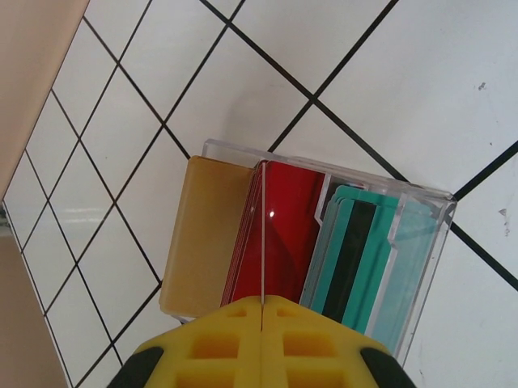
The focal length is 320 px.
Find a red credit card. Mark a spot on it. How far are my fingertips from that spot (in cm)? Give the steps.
Where the fingertips would meet: at (262, 312), depth: about 9.4 cm
Red credit card: at (292, 187), depth: about 15.2 cm
Forward = object depth - fingertip depth = 15.2 - 9.4 = 5.8 cm
Right of the fingertips: about 1.5 cm
Down from the fingertips: about -3.8 cm
Straight-line distance = sqrt(forward^2 + right^2 + down^2) = sqrt(5.8^2 + 1.5^2 + (-3.8)^2) = 7.1 cm
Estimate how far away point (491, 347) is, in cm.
15.1
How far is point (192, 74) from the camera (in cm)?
26.4
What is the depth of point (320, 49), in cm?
20.3
